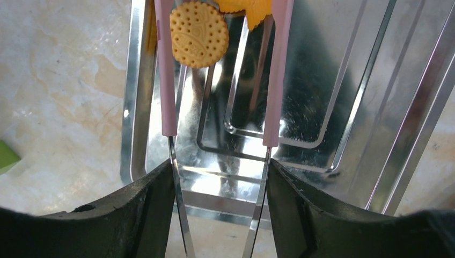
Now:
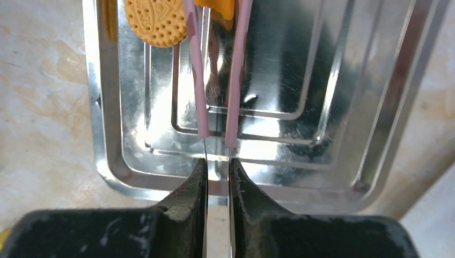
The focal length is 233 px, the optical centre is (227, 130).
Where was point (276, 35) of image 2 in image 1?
[305, 70]
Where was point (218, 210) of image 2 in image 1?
[229, 227]
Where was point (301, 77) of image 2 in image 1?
[323, 109]
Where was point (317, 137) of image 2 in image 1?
[332, 167]
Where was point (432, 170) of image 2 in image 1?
[437, 207]
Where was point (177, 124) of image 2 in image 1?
[202, 142]
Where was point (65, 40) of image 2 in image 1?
[106, 54]
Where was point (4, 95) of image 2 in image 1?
[41, 100]
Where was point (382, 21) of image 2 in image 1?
[403, 66]
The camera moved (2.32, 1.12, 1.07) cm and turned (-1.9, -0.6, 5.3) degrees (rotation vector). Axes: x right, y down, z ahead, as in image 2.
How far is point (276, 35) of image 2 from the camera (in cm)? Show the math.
Same point in image 1: (305, 70)
Lens distortion: small
Without the rotation = (305, 70) rotated by (1.9, 0.6, -5.3) degrees = (302, 54)
Disparity in x = 302 - 276 = 26 px
Pixels from centre = 302 - 227 = 75 px
Depth = (focal length * move right - pixels from centre * move ahead) / disparity = (233 * 2.32 - 75 * 1.07) / 26 = (540.56 - 80.25) / 26 = 460.31 / 26 = 17.7 cm
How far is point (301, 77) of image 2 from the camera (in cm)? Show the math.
Same point in image 1: (323, 109)
Lens distortion: small
Without the rotation = (323, 109) rotated by (1.9, 0.6, -5.3) degrees = (324, 92)
Disparity in x = 324 - 301 = 23 px
Pixels from centre = 324 - 227 = 97 px
Depth = (focal length * move right - pixels from centre * move ahead) / disparity = (233 * 2.32 - 97 * 1.07) / 23 = (540.56 - 103.79) / 23 = 436.77 / 23 = 19.0 cm
